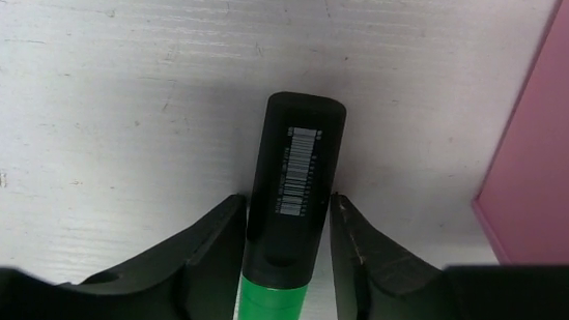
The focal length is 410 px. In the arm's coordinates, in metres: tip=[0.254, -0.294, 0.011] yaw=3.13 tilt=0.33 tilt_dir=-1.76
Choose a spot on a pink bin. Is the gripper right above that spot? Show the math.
Pink bin: pixel (568, 133)
Where the gripper would land: (286, 202)
Gap right in the image ≈ 0.073 m
Gap up in the image ≈ 0.043 m
Image right, in the arm's axes = (cos(yaw), sin(yaw)) = (cos(3.13), sin(3.13)) = (-1.000, 0.012)
Image up, in the arm's axes = (-sin(yaw), cos(yaw)) = (-0.012, -1.000)
Move = gap right × image right + gap up × image up = 0.073 × (-1.000, 0.012) + 0.043 × (-0.012, -1.000) = (-0.074, -0.042) m
New position = tip + move = (0.254, -0.294) + (-0.074, -0.042) = (0.180, -0.336) m
Distance to move = √((-0.074)² + (-0.042)²) = 0.085 m
Lined up (within 0.02 m)? 0.085 ≥ 0.02, so no
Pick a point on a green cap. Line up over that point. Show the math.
Green cap: pixel (271, 310)
Where the gripper would land: (286, 202)
Gap right in the image ≈ -0.008 m
Gap up in the image ≈ -0.037 m
Image right, in the arm's axes = (cos(yaw), sin(yaw)) = (cos(3.13), sin(3.13)) = (-1.000, 0.012)
Image up, in the arm's axes = (-sin(yaw), cos(yaw)) = (-0.012, -1.000)
Move = gap right × image right + gap up × image up = -0.008 × (-1.000, 0.012) + (-0.037) × (-0.012, -1.000) = (0.008, 0.037) m
New position = tip + move = (0.254, -0.294) + (0.008, 0.037) = (0.262, -0.257) m
Distance to move = √(0.008² + 0.037²) = 0.038 m
Lined up already (within 0.02 m)? 0.038 ≥ 0.02, so no
